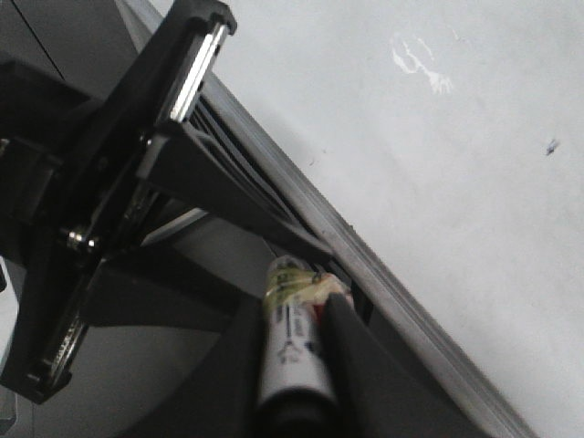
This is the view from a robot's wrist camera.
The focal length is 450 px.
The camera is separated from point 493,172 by 20.8 centimetres.
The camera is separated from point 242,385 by 7.3 centimetres.
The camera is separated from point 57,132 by 14.3 centimetres.
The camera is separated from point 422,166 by 23.1 centimetres.
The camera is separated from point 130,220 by 16.1 centimetres.
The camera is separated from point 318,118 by 27.8 centimetres.
